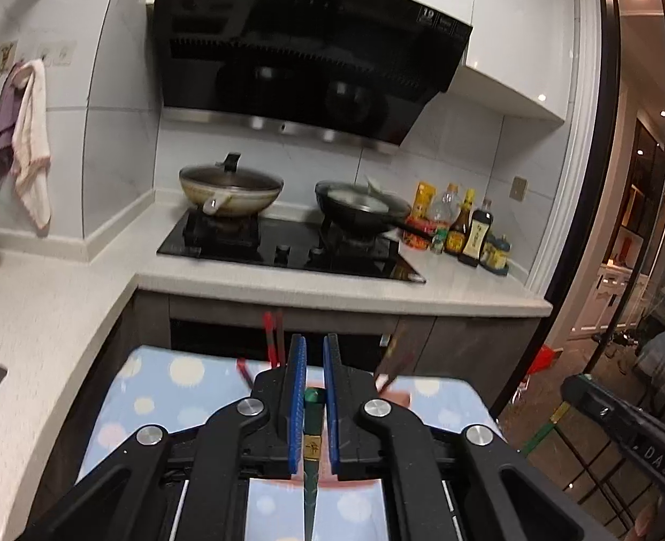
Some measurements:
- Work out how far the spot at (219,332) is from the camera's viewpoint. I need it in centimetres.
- 77.8 cm
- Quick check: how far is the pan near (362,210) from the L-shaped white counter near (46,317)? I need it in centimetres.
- 82.3 cm
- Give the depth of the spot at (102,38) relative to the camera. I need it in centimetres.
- 42.9 cm
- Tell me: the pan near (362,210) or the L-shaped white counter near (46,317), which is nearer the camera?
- The L-shaped white counter
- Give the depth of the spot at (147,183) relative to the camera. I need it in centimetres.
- 104.1 cm
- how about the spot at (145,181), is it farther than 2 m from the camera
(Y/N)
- N
